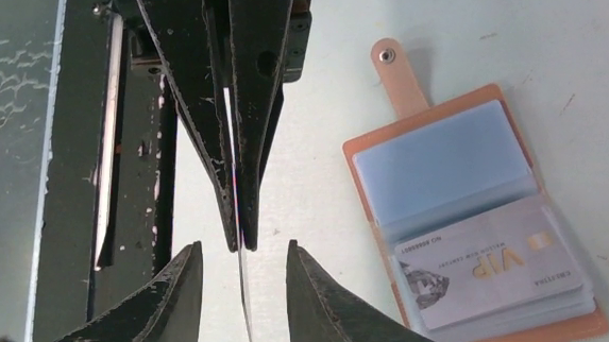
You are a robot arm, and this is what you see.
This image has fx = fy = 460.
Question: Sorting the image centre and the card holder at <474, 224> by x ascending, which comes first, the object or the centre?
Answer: the centre

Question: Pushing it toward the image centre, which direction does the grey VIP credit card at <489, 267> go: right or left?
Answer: left

